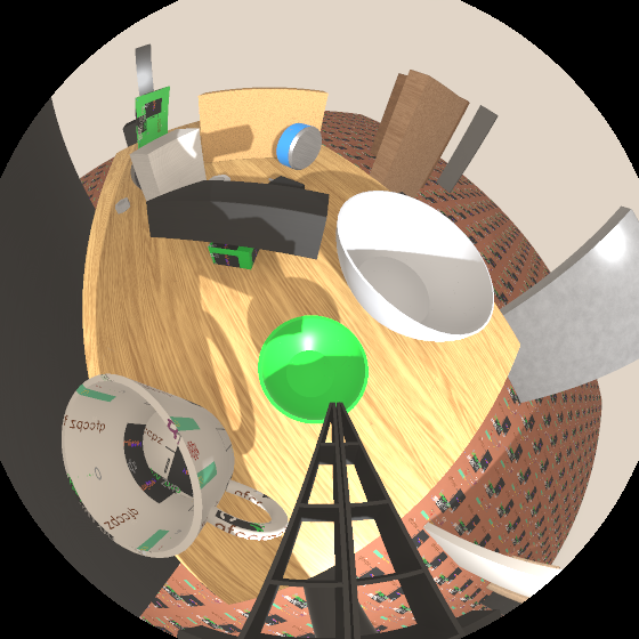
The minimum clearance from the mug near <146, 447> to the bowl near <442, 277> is 5.0in.
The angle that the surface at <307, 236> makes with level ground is 68 degrees.
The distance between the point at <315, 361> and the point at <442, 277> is 6.9in.
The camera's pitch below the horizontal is 63 degrees.
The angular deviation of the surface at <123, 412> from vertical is 3 degrees.
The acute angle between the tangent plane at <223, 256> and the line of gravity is 0 degrees.
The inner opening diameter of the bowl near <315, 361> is 3.0in.
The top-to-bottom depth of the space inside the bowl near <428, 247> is 2.7in.
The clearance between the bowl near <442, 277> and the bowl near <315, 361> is 0.8in.
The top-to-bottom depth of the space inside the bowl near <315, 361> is 1.0in.
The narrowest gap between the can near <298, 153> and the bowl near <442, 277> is 6.8in.
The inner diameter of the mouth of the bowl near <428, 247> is 6.4in.
